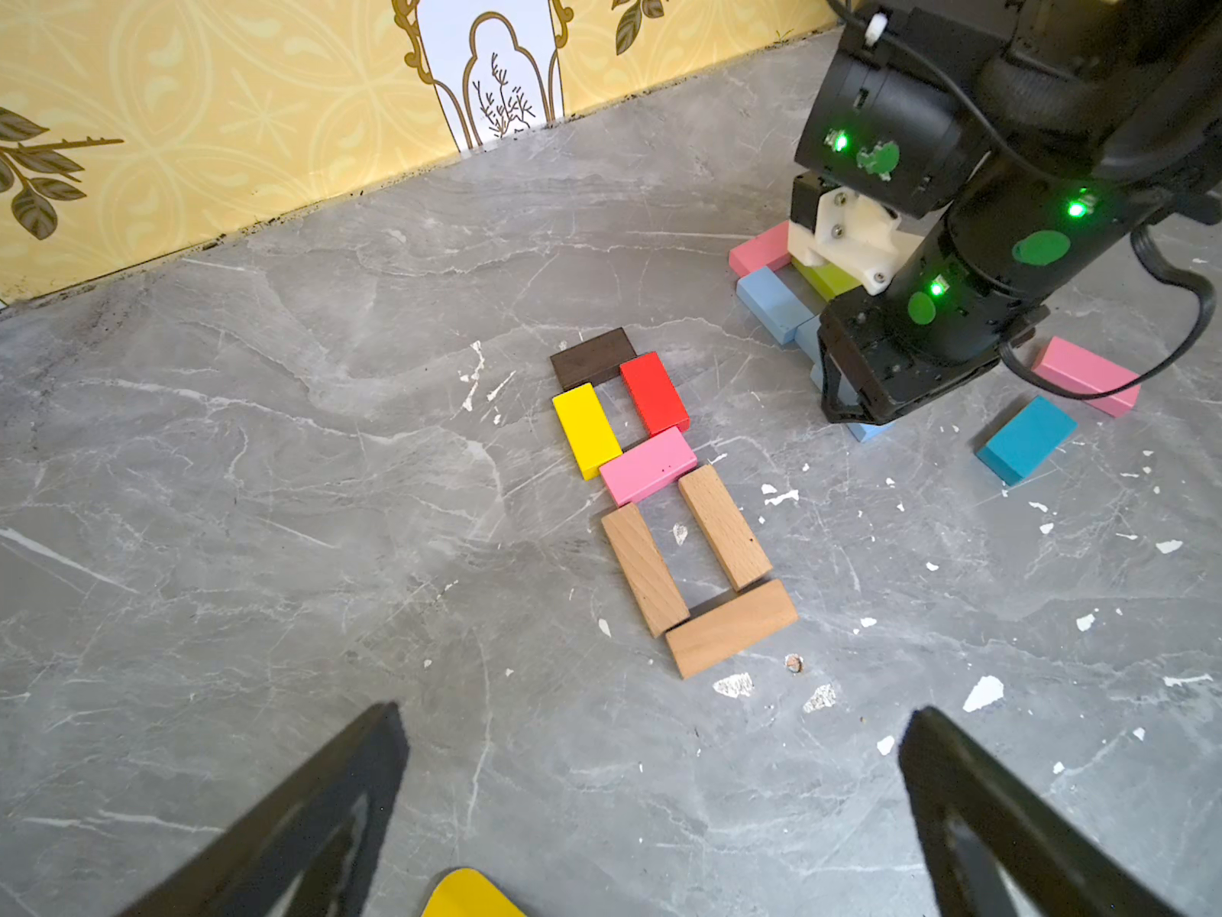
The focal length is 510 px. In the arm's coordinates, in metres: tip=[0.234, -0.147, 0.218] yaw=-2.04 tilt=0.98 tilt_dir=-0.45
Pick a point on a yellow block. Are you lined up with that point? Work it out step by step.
Yellow block: pixel (580, 412)
Where the gripper would land if it went straight down: (656, 741)
Offset right in the image: about -0.050 m
Offset up in the image: about 0.189 m
Image right, in the arm's axes = (cos(yaw), sin(yaw)) = (cos(-2.04), sin(-2.04)) = (-0.452, -0.892)
Image up, in the arm's axes = (-sin(yaw), cos(yaw)) = (0.892, -0.452)
Move = offset right * image right + offset up * image up = -0.050 * (-0.452, -0.892) + 0.189 * (0.892, -0.452) = (0.191, -0.041) m
New position = tip + move = (0.234, -0.147) + (0.191, -0.041) = (0.425, -0.188) m
Distance to move = sqrt(0.191^2 + (-0.041)^2) = 0.195 m
Lined up (within 0.02 m)? 0.195 >= 0.02, so no
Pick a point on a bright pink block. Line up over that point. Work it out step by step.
Bright pink block: pixel (764, 253)
Where the gripper would land if it went straight down: (656, 741)
Offset right in the image: about 0.091 m
Offset up in the image: about 0.321 m
Image right, in the arm's axes = (cos(yaw), sin(yaw)) = (cos(-2.04), sin(-2.04)) = (-0.452, -0.892)
Image up, in the arm's axes = (-sin(yaw), cos(yaw)) = (0.892, -0.452)
Move = offset right * image right + offset up * image up = 0.091 * (-0.452, -0.892) + 0.321 * (0.892, -0.452) = (0.245, -0.226) m
New position = tip + move = (0.234, -0.147) + (0.245, -0.226) = (0.479, -0.373) m
Distance to move = sqrt(0.245^2 + (-0.226)^2) = 0.333 m
Already lined up (within 0.02 m)? 0.333 >= 0.02, so no
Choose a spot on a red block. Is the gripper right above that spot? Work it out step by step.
Red block: pixel (651, 390)
Where the gripper would land if it went straight down: (656, 741)
Offset right in the image: about 0.000 m
Offset up in the image: about 0.204 m
Image right, in the arm's axes = (cos(yaw), sin(yaw)) = (cos(-2.04), sin(-2.04)) = (-0.452, -0.892)
Image up, in the arm's axes = (-sin(yaw), cos(yaw)) = (0.892, -0.452)
Move = offset right * image right + offset up * image up = 0.000 * (-0.452, -0.892) + 0.204 * (0.892, -0.452) = (0.182, -0.092) m
New position = tip + move = (0.234, -0.147) + (0.182, -0.092) = (0.416, -0.239) m
Distance to move = sqrt(0.182^2 + (-0.092)^2) = 0.204 m
Lined up (within 0.02 m)? 0.204 >= 0.02, so no
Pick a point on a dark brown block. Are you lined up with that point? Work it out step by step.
Dark brown block: pixel (590, 361)
Where the gripper would land if it went straight down: (656, 741)
Offset right in the image: about -0.045 m
Offset up in the image: about 0.231 m
Image right, in the arm's axes = (cos(yaw), sin(yaw)) = (cos(-2.04), sin(-2.04)) = (-0.452, -0.892)
Image up, in the arm's axes = (-sin(yaw), cos(yaw)) = (0.892, -0.452)
Move = offset right * image right + offset up * image up = -0.045 * (-0.452, -0.892) + 0.231 * (0.892, -0.452) = (0.226, -0.064) m
New position = tip + move = (0.234, -0.147) + (0.226, -0.064) = (0.460, -0.211) m
Distance to move = sqrt(0.226^2 + (-0.064)^2) = 0.235 m
Lined up (within 0.02 m)? 0.235 >= 0.02, so no
